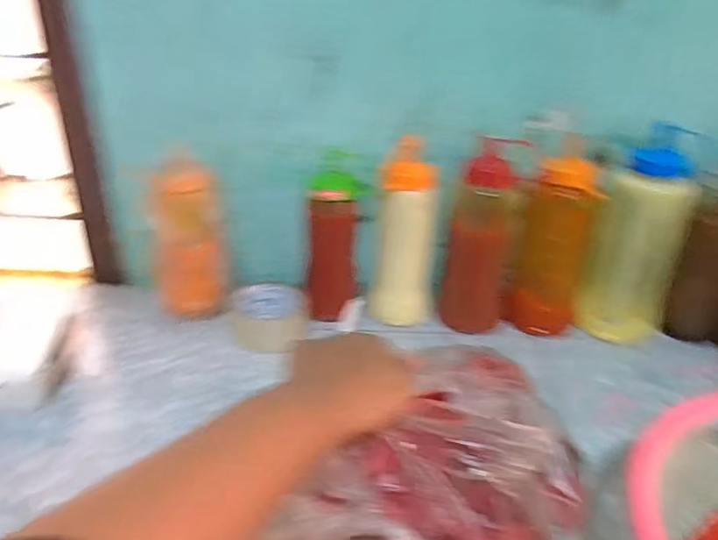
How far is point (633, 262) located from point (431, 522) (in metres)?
0.41

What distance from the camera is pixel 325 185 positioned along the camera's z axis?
25.35 inches

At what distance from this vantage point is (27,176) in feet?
2.34

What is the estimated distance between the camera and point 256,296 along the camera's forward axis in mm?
684

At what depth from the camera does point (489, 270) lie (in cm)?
67.1

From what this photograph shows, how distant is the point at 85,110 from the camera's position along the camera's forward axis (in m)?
0.64

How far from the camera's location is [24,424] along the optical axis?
20.26 inches

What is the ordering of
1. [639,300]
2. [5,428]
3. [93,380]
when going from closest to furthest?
[5,428]
[93,380]
[639,300]

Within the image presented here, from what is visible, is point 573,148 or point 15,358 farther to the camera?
point 573,148

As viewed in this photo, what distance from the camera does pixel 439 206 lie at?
2.148 feet

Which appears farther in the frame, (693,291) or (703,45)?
(693,291)

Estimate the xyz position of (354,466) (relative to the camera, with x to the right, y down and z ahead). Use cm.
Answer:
(-0.3, 13.5, 38.2)

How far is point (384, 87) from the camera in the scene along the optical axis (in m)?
0.61

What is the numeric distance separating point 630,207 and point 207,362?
0.50m

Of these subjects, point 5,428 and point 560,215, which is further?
point 560,215

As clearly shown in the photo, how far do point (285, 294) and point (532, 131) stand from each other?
345 millimetres

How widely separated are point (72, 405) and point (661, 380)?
0.63 meters

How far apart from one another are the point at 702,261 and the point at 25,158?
838 millimetres

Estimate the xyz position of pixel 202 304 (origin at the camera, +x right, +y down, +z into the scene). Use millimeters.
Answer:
(-188, 42, 668)

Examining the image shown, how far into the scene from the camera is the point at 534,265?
2.227ft

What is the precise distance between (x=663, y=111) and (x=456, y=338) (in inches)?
13.67

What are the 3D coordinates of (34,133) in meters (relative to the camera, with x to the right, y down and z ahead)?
(-0.407, -0.171, 0.696)

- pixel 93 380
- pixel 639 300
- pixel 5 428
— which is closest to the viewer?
pixel 5 428
